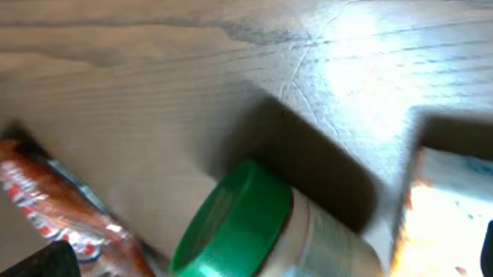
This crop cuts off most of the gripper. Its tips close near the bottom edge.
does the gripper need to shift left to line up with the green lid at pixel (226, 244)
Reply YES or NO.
YES

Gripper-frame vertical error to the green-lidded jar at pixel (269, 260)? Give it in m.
0.050 meters down

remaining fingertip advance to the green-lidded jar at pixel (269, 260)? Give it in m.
approximately 0.052 meters

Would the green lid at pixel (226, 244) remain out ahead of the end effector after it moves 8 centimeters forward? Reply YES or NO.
NO

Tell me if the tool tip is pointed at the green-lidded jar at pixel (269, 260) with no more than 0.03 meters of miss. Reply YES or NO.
NO

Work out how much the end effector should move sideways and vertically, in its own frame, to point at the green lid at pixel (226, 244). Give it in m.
0.017 meters left, then 0.043 meters down

